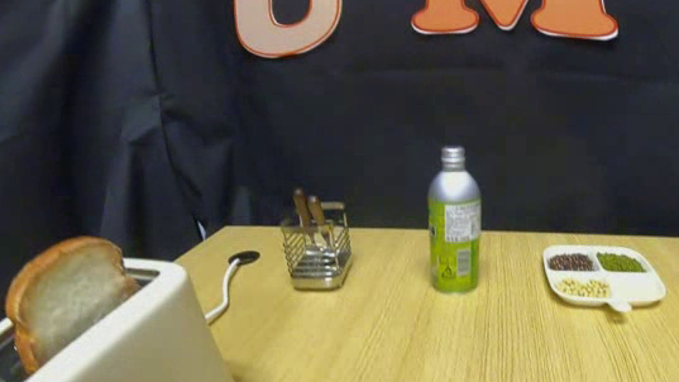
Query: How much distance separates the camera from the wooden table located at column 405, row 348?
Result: roughly 39.4 cm
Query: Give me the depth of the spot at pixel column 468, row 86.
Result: roughly 71.8 cm
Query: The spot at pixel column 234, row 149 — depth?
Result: roughly 103.4 cm
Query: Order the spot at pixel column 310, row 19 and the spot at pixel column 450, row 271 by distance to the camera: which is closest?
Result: the spot at pixel column 450, row 271
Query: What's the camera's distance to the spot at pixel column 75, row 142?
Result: roughly 79.5 cm
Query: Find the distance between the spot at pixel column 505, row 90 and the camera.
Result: roughly 69.2 cm
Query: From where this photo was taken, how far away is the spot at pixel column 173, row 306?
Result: roughly 24.5 cm
